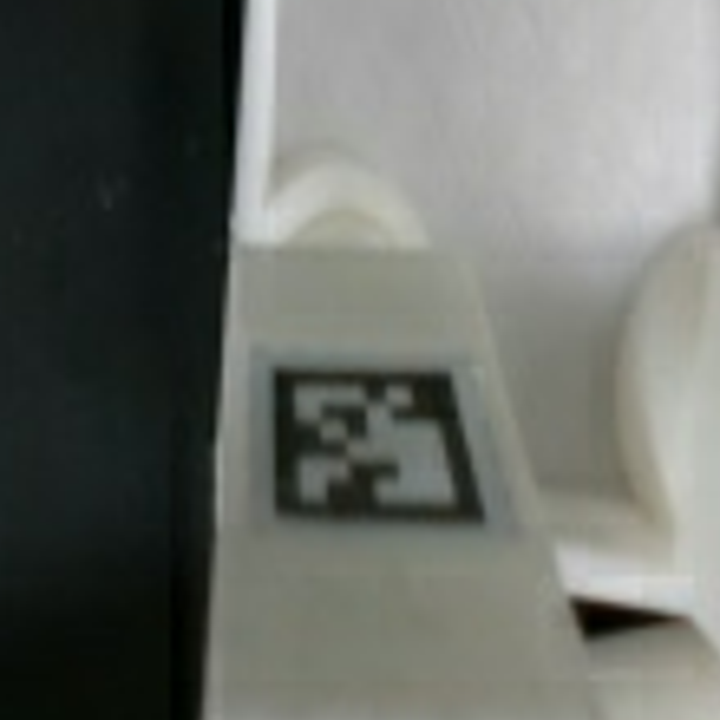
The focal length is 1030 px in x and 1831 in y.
far object the point at (448, 651) vs the point at (29, 415):
the point at (29, 415)
far object the point at (350, 258) vs the point at (585, 363):
the point at (585, 363)
the point at (684, 350) distance to camera:
0.16 m
the point at (36, 716) z-depth:
0.18 m
the point at (448, 651)–the point at (350, 258) distance:
0.05 m
